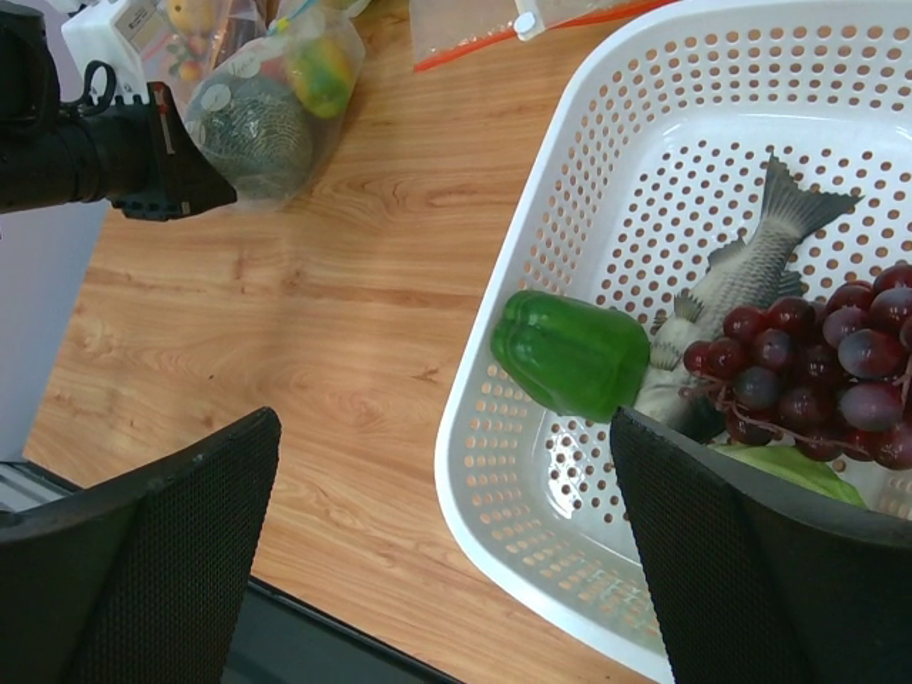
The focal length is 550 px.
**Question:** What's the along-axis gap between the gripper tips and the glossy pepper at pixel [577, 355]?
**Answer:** 10.9 centimetres.

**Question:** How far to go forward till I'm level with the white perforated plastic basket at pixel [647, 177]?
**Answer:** Approximately 26.2 centimetres.

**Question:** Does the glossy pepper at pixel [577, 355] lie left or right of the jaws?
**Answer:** Right for the glossy pepper at pixel [577, 355].

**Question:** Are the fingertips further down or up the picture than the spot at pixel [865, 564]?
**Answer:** In the picture, the fingertips appear further up.

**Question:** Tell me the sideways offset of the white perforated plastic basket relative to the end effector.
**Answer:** For the white perforated plastic basket: 14.2 centimetres right.

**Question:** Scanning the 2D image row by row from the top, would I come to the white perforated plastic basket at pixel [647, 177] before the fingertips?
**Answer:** Yes.

